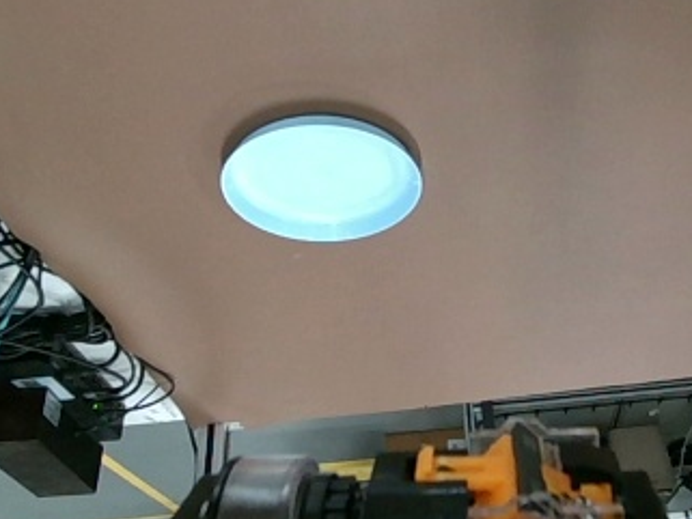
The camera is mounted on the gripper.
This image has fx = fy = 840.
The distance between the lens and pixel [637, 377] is 50.1 in.
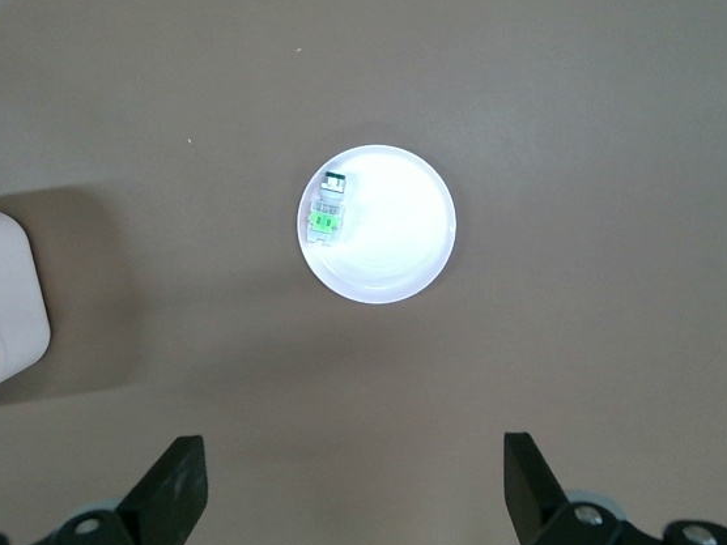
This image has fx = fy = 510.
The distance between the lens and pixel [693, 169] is 22.4 in.
